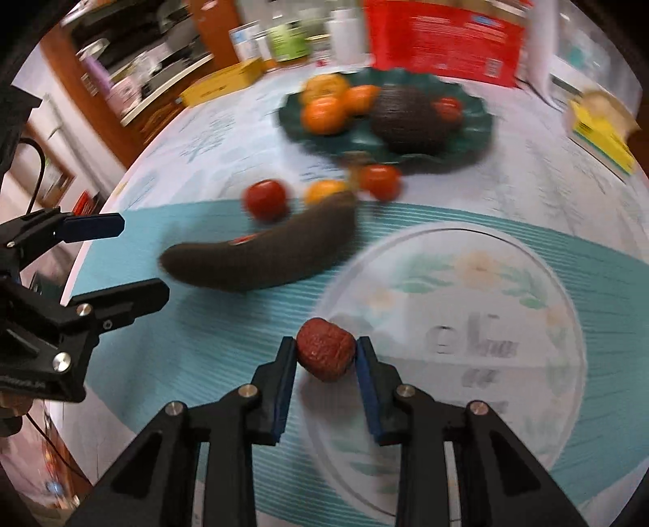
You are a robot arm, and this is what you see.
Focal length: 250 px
Compared with 3.9 centimeters, is the wrinkled red fruit near column 325, row 348 wider? Return a boolean.

False

If the wrinkled red fruit near column 325, row 348 is the reference, is the reddish fruit near column 264, row 200 farther from the camera or closer?

Farther

The direction from the reddish fruit near column 264, row 200 to the wrinkled red fruit near column 325, row 348 in the image: down or up?

Down

